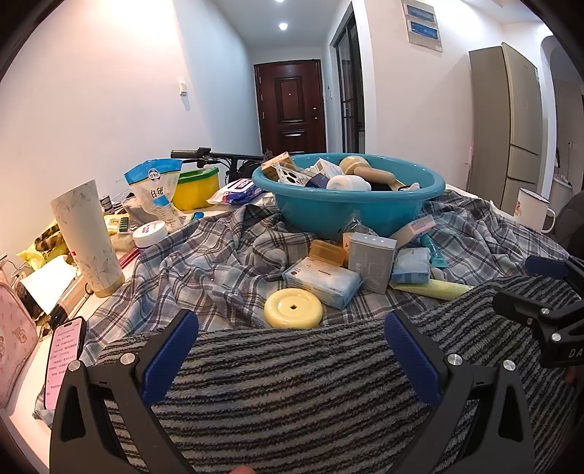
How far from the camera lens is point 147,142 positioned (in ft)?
2.62

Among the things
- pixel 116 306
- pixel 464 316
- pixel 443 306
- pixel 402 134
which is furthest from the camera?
pixel 402 134

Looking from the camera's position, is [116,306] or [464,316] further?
[116,306]

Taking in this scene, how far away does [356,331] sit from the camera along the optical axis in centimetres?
13.3

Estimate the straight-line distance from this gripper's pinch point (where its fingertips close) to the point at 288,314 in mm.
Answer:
82

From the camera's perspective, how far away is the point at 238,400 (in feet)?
0.32

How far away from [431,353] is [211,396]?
0.362 feet

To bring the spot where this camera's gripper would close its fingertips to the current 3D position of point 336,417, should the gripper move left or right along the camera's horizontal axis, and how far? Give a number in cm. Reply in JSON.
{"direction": "right", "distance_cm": 2.3}

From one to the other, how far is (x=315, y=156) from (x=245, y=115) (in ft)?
8.92

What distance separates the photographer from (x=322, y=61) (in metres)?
2.93

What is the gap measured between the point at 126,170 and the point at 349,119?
255.0 cm

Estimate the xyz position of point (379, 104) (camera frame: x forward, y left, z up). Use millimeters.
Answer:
(1258, -618, 997)

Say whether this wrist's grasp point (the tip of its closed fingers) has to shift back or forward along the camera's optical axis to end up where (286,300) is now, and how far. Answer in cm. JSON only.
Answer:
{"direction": "forward", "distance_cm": 9.3}

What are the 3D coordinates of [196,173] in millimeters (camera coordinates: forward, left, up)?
(567, 268, 206)

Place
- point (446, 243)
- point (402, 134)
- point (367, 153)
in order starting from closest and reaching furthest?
1. point (446, 243)
2. point (402, 134)
3. point (367, 153)

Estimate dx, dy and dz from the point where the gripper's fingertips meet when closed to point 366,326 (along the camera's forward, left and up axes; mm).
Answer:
(6, -50, -18)

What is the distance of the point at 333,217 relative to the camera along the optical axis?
0.947 ft

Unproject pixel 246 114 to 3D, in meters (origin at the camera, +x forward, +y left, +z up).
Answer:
(2.667, 0.628, 1.815)

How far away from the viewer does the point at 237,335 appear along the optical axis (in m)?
0.13

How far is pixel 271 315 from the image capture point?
8.02 inches

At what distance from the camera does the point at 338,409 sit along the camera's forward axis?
0.298ft

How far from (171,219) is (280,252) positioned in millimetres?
257

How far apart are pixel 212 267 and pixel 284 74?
422.3 centimetres

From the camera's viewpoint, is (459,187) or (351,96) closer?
(459,187)

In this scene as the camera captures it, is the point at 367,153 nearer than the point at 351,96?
Yes

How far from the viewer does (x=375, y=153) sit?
1.49 meters

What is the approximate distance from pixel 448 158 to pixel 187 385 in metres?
2.00
